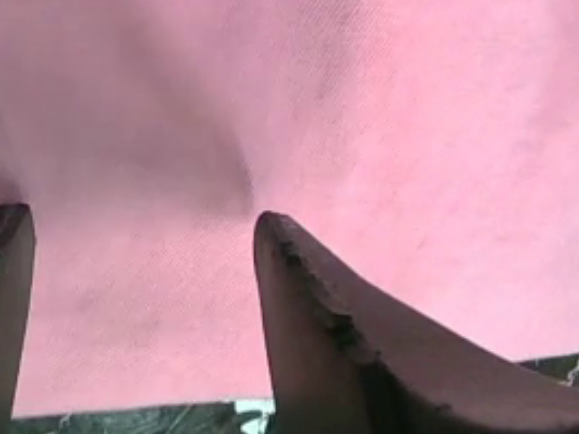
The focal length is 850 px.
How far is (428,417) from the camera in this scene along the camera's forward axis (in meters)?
0.066

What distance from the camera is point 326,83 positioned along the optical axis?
6.18 inches

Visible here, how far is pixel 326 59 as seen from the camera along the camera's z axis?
15.3 cm

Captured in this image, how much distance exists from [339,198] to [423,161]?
0.020 m

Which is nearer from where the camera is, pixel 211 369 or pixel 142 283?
pixel 142 283

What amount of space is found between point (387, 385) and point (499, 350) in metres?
0.167

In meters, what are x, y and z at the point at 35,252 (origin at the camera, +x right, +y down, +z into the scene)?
(-0.046, 0.007, 0.151)

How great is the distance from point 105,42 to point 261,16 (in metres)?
0.027

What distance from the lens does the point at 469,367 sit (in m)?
0.086

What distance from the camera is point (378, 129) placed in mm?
173

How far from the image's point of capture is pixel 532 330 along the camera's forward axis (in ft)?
0.782

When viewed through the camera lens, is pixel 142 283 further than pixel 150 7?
Yes

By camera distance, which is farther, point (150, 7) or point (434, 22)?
point (434, 22)

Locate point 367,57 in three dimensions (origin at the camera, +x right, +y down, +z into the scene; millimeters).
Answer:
(14, -30, 159)

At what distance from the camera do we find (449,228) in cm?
20.2

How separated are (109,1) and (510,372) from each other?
0.258ft

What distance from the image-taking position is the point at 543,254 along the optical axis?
0.726 feet

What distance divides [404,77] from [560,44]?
3.8cm

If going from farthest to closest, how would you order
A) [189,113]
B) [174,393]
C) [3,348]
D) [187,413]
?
1. [187,413]
2. [174,393]
3. [189,113]
4. [3,348]

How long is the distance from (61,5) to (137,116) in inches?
0.99

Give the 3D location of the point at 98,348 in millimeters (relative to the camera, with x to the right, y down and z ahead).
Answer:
(-38, 26, 169)

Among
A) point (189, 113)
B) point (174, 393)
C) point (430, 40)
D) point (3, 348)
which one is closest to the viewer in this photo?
point (3, 348)

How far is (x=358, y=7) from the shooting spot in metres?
0.151
